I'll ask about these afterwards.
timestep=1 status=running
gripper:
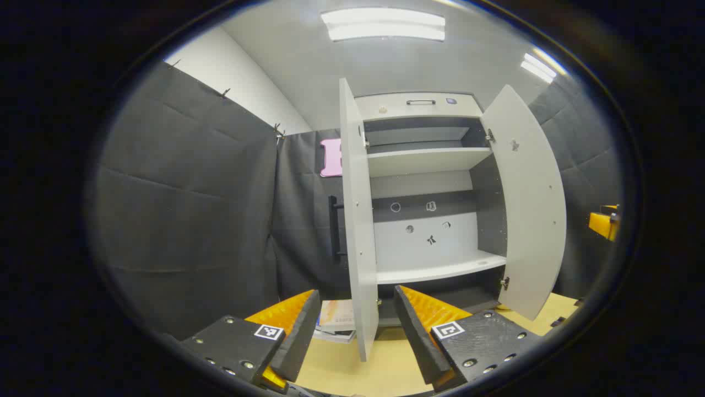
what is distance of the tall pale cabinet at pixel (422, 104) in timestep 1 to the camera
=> Maybe 21.1 inches.
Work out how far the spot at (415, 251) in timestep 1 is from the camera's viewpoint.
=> It's 29.6 inches away.
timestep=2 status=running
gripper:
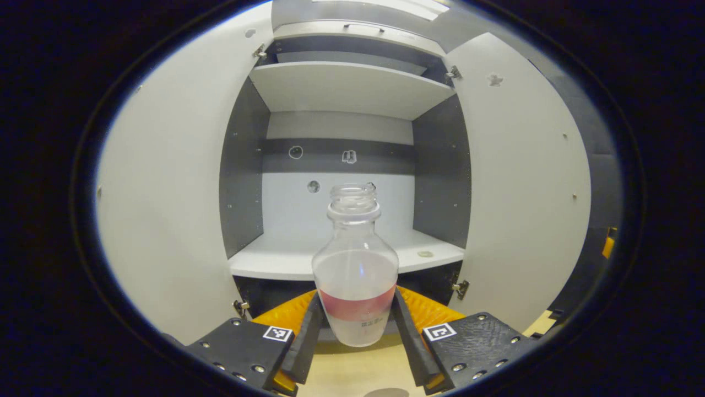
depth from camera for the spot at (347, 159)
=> About 20.8 inches from the camera.
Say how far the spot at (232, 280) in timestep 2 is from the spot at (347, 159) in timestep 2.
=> About 18.8 inches.
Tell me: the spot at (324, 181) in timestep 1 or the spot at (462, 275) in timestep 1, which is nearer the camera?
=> The spot at (462, 275) in timestep 1 is closer to the camera.
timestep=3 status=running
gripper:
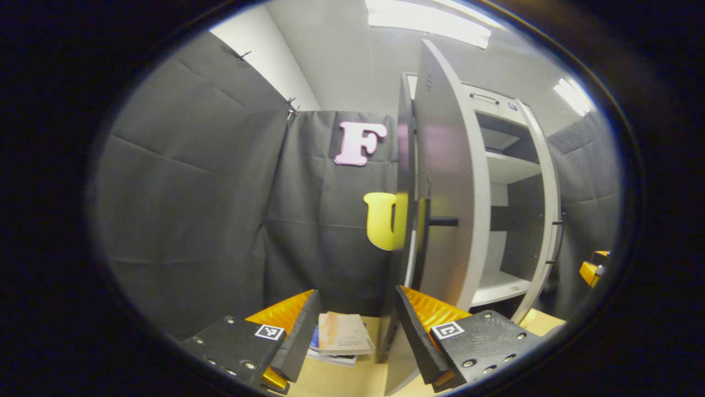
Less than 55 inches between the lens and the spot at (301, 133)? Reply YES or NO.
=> YES
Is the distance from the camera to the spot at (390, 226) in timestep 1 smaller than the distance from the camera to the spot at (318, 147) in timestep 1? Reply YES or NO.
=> YES
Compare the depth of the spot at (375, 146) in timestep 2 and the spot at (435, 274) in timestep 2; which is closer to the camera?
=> It's the spot at (435, 274) in timestep 2.
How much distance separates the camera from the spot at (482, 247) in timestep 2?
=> Roughly 10.9 inches.
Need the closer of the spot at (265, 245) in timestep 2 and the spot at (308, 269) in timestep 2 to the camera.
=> Closer: the spot at (308, 269) in timestep 2
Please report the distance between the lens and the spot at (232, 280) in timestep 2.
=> 9.8 inches or so.
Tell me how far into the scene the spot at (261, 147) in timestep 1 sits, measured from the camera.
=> 42.5 inches, roughly.
